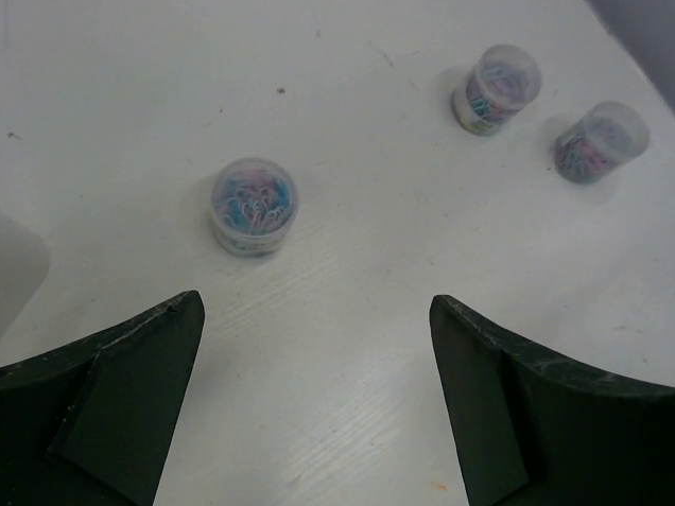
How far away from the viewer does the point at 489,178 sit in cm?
39.2

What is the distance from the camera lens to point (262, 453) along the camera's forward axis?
0.29m

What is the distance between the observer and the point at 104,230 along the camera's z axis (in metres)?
0.30

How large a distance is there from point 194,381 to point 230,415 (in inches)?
1.37

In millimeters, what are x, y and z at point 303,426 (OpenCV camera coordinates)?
(-25, 126, 298)

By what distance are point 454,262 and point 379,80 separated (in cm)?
18.3

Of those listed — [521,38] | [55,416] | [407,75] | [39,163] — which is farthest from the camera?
[521,38]

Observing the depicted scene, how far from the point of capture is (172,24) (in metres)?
0.35

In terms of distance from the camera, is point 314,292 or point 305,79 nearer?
point 314,292

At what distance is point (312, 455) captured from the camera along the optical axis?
0.967 ft

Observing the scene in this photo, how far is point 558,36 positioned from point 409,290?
0.35 metres

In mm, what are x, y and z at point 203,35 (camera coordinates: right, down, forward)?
(-116, -189, 358)

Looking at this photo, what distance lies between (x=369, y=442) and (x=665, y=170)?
42.5cm

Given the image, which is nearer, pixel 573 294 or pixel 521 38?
pixel 573 294

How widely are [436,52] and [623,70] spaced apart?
0.759ft

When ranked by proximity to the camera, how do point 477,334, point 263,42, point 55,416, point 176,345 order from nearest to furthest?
point 55,416 → point 477,334 → point 176,345 → point 263,42

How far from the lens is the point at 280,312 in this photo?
315 mm

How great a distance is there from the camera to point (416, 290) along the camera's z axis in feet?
1.14

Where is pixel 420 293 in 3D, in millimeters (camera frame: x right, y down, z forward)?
(69, 33, 346)

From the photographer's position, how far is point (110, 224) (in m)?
0.30

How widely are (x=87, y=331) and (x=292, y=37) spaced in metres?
0.30

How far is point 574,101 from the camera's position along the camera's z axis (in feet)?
1.45
